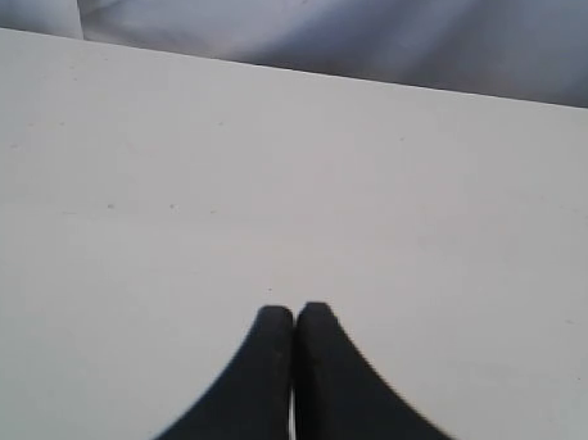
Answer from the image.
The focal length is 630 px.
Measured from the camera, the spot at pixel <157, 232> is 42.8 cm away.
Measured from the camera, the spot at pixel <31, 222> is 42.6 cm away.
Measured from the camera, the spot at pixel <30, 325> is 35.3 cm away.
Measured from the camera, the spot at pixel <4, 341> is 34.1 cm away.
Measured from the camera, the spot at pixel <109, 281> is 38.6 cm away.
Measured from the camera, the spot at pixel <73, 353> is 33.9 cm away.
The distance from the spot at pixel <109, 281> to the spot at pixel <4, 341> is 6.8 cm.
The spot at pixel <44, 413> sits 30.8 cm from the camera.
